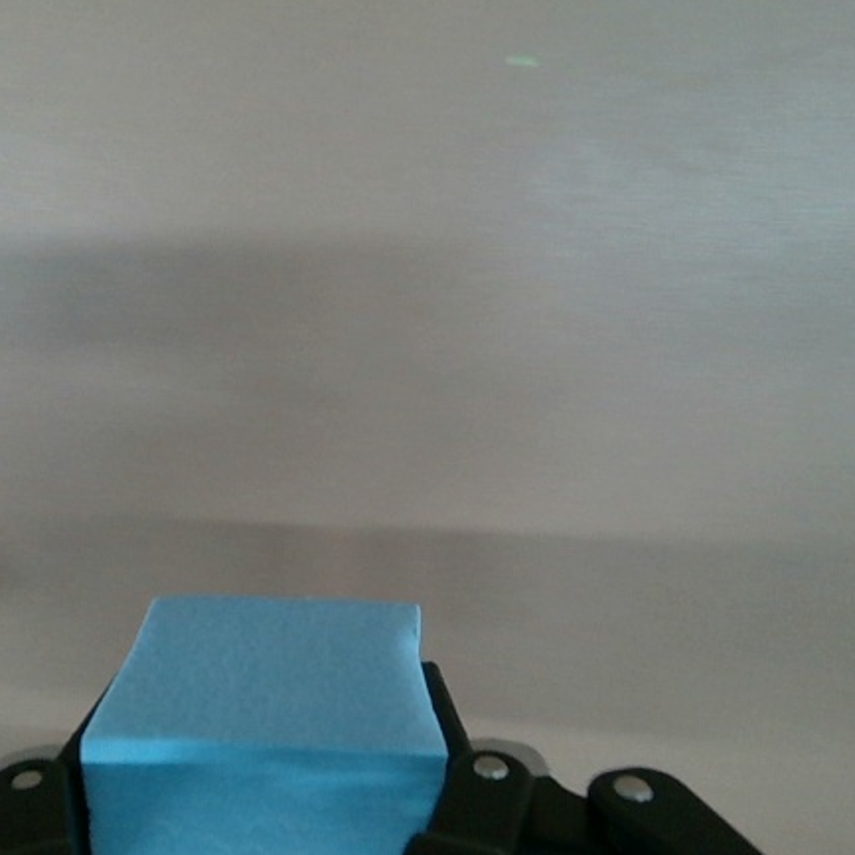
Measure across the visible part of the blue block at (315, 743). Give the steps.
True span ≈ 5.8 cm
Opposite edges: (81, 743), (443, 743)
Span in the image = 443 − 81 = 362 px
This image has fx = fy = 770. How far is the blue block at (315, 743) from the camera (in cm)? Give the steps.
Distance from the camera = focal length × true span ÷ span in the image = 770 × 5.8 ÷ 362 = 12.3 cm
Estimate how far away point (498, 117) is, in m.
0.202
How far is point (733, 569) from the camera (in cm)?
21.9
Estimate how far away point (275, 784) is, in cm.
12.3
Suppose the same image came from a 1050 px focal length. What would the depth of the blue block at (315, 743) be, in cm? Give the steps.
Distance from the camera = focal length × true span ÷ span in the image = 1050 × 5.8 ÷ 362 = 16.8 cm
